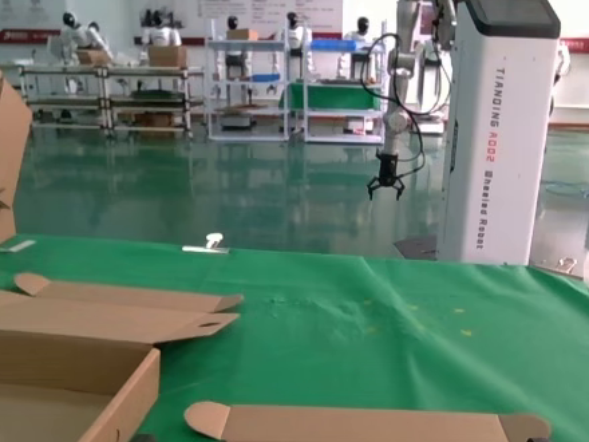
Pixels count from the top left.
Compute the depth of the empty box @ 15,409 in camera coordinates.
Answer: about 47 centimeters
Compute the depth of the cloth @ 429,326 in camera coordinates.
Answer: about 62 centimeters
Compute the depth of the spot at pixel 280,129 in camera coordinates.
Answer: about 583 centimeters
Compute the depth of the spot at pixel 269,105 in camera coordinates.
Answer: about 569 centimeters
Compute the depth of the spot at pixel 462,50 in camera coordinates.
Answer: about 160 centimeters
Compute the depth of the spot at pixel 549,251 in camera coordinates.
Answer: about 280 centimeters
